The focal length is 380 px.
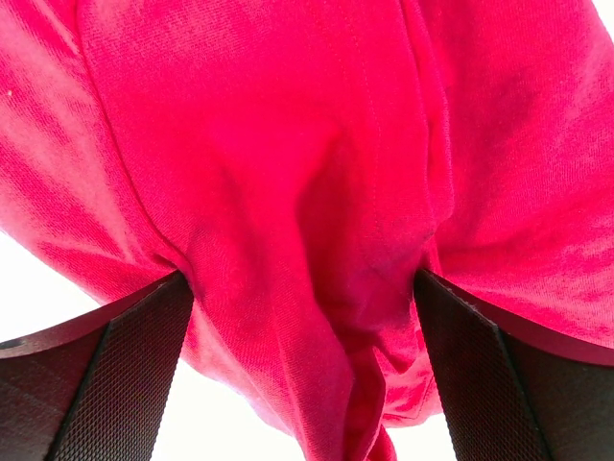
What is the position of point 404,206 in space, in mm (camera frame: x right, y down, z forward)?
(30, -7, 116)

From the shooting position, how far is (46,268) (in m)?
0.15

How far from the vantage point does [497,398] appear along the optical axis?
8.4cm

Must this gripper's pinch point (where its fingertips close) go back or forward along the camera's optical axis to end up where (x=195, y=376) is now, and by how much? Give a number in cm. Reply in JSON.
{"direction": "forward", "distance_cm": 3.9}

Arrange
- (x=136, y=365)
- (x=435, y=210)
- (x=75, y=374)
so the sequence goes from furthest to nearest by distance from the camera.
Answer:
1. (x=435, y=210)
2. (x=136, y=365)
3. (x=75, y=374)

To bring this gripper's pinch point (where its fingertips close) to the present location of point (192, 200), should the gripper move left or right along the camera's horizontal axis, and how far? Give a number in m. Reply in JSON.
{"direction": "left", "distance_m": 0.032}

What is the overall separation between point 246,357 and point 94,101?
90mm

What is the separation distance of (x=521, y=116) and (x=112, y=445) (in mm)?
141

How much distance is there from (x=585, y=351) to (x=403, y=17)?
8.8cm

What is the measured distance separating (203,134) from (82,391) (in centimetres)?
7.0

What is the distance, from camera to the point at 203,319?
0.452 ft

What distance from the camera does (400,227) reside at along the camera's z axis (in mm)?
118

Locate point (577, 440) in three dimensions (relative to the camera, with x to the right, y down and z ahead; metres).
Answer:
(0.045, 0.035, 0.062)

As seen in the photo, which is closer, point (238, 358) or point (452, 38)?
point (452, 38)

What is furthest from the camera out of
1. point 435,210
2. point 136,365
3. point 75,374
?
point 435,210

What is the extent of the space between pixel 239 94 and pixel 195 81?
12 millimetres

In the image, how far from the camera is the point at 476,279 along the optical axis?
14.0 cm

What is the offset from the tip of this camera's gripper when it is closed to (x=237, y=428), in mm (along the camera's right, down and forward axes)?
(-38, 97, 67)

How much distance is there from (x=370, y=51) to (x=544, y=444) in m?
0.10

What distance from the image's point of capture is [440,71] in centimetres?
10.8

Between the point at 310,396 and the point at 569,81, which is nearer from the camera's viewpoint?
the point at 569,81

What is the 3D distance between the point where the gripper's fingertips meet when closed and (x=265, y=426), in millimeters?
119

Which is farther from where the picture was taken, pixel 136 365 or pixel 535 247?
pixel 535 247

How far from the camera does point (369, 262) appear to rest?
12.4 centimetres

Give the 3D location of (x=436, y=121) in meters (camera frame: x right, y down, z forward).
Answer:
(0.038, -0.032, 0.112)

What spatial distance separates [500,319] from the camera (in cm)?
9.3

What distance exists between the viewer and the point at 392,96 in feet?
0.34
